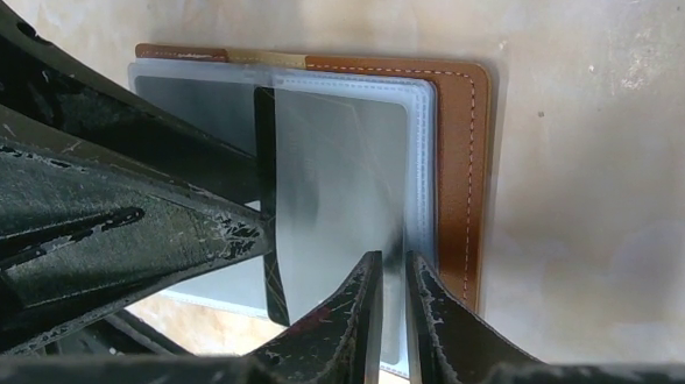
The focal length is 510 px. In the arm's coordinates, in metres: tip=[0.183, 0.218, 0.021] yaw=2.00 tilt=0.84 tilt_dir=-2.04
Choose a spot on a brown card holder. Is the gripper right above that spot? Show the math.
Brown card holder: at (460, 78)
Where the gripper would land: (398, 259)
Gap right in the image ≈ 0.018 m
Gap up in the image ≈ 0.053 m
Image right, in the arm's axes = (cos(yaw), sin(yaw)) = (cos(2.00), sin(2.00)) = (-0.416, 0.909)
Image up, in the arm's axes = (-sin(yaw), cos(yaw)) = (-0.909, -0.416)
Move = gap right × image right + gap up × image up = 0.018 × (-0.416, 0.909) + 0.053 × (-0.909, -0.416) = (-0.056, -0.006) m
Goal = tip + move = (0.183, 0.218) + (-0.056, -0.006) = (0.127, 0.212) m
Length of the move = √((-0.056)² + (-0.006)²) = 0.056 m
Lined up (within 0.02 m)? 0.056 ≥ 0.02, so no
